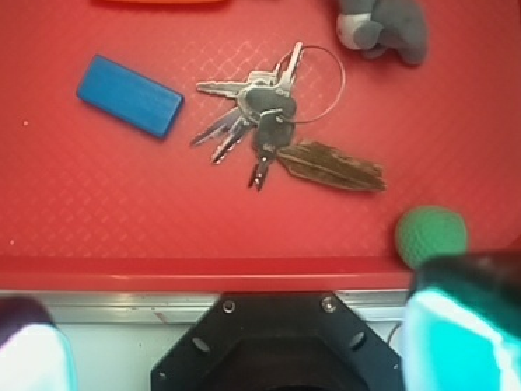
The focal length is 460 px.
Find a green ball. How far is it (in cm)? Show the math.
Location: (432, 236)
Opposite edges: (396, 243), (464, 223)
Size in pixels = √((464 - 396)² + (243 - 223)²) = 71 px
True size ≈ 4.2 cm
Distance = focal length × true size / size in pixels = 460 × 4.2 / 71 = 27.2 cm
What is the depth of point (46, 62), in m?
0.303
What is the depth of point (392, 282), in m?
0.281
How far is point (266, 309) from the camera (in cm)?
28.0
